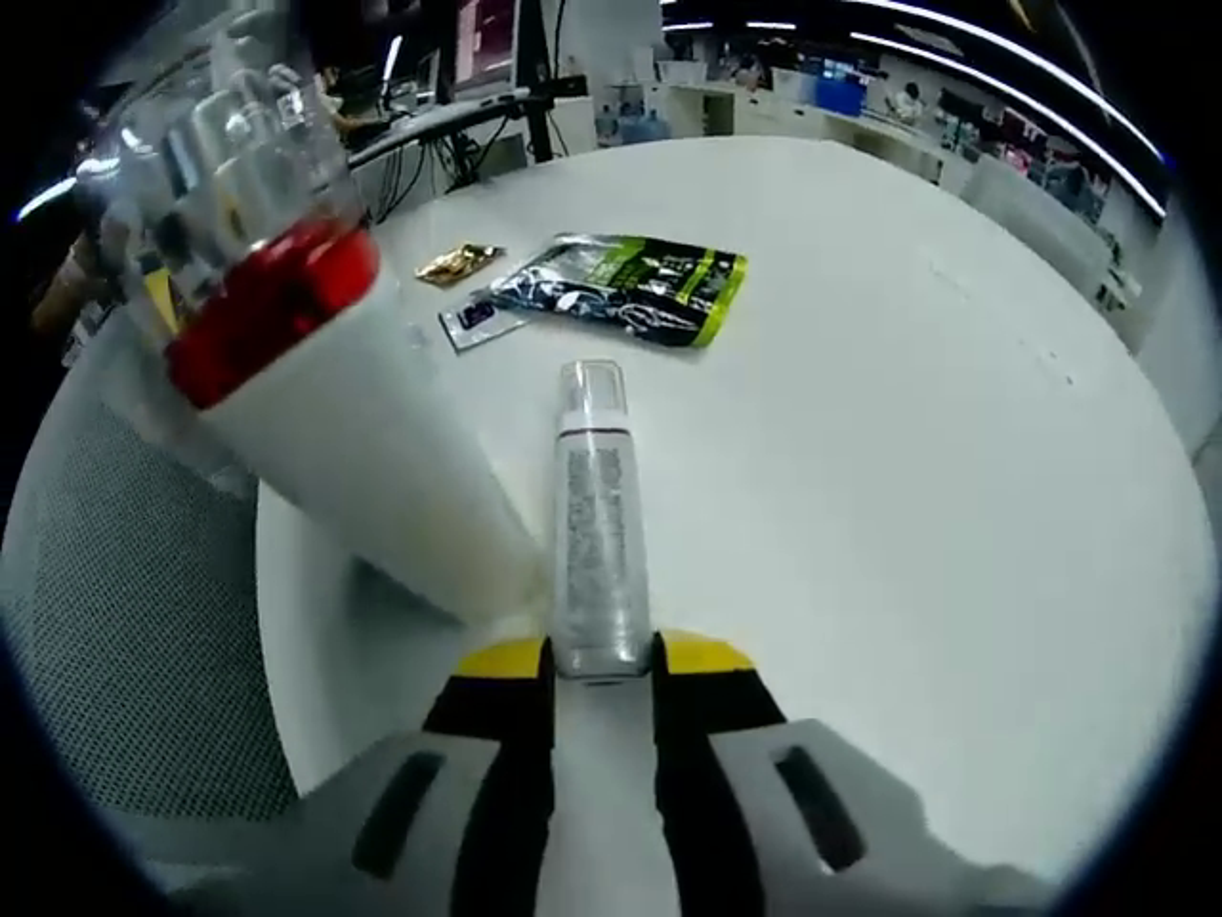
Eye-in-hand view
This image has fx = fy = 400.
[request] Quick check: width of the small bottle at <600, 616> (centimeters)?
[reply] Measured across, the small bottle at <600, 616> comes to 2.7 cm.
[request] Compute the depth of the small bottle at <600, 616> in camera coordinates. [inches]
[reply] From the viewpoint of this photo, the small bottle at <600, 616> is 4.1 in away.
